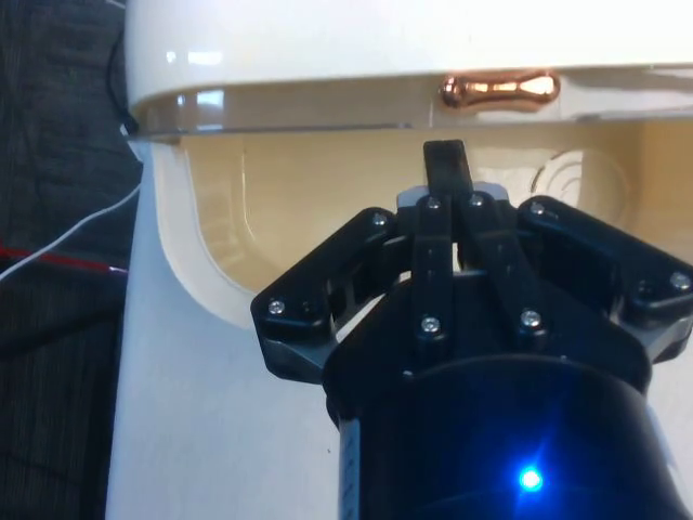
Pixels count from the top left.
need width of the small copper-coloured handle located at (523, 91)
Maybe 0.013 metres.
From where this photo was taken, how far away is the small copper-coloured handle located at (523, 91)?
Roughly 0.242 metres from the viewpoint.
